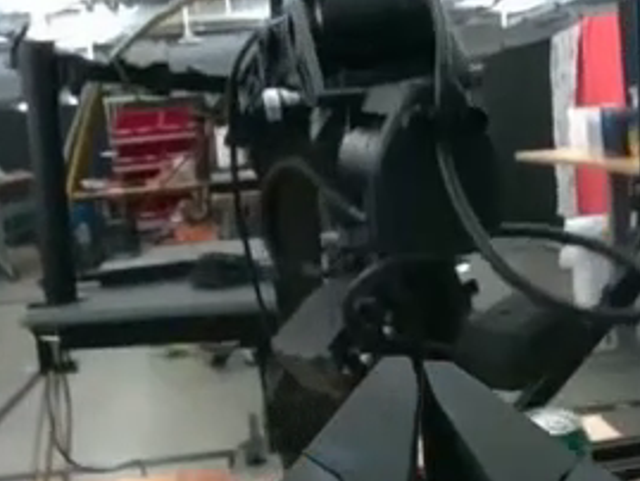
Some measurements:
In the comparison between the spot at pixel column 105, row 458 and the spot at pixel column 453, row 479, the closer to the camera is the spot at pixel column 453, row 479.
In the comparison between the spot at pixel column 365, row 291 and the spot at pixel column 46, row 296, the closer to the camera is the spot at pixel column 365, row 291.
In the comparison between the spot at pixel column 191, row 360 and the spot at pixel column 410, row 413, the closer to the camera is the spot at pixel column 410, row 413.
